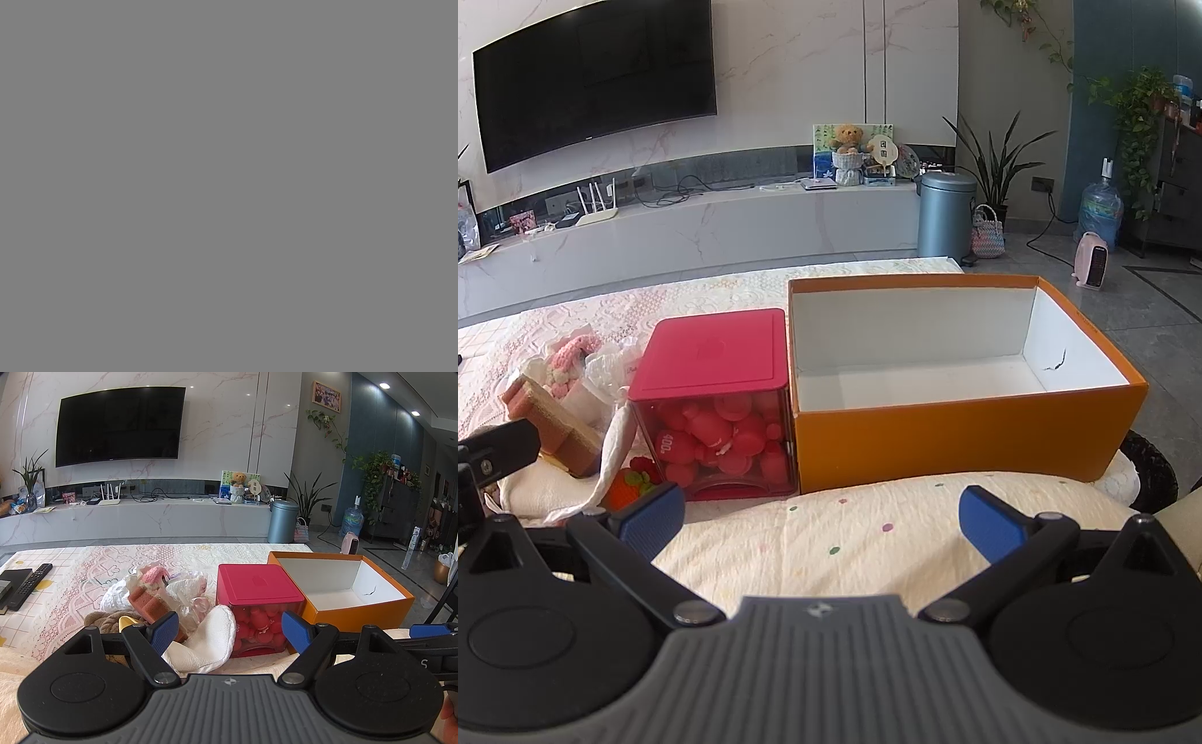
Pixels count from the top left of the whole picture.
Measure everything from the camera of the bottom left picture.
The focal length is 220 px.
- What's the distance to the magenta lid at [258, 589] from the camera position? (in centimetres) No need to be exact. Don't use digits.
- Thirty-three centimetres
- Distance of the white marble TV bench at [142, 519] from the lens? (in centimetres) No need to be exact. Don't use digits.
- One hundred seventy-nine centimetres
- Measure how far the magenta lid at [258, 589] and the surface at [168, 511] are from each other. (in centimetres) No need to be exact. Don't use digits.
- One hundred sixty-six centimetres
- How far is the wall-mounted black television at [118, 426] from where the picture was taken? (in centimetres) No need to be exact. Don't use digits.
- One hundred forty-nine centimetres
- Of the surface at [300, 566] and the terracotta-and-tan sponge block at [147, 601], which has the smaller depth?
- The terracotta-and-tan sponge block at [147, 601]
